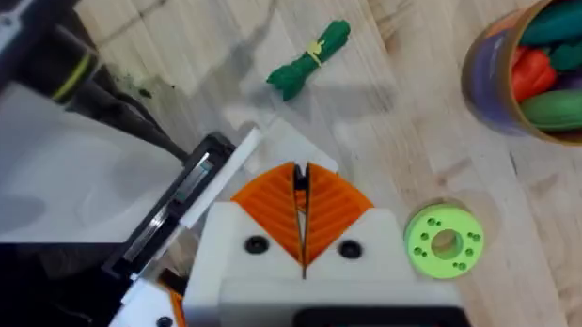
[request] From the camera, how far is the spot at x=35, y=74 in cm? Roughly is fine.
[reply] 10 cm
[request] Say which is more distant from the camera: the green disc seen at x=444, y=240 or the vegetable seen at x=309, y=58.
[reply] the green disc
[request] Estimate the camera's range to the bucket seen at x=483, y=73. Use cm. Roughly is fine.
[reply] 33 cm
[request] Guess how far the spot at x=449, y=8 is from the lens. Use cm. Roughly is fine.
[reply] 37 cm
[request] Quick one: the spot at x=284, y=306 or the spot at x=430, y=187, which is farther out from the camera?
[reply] the spot at x=430, y=187
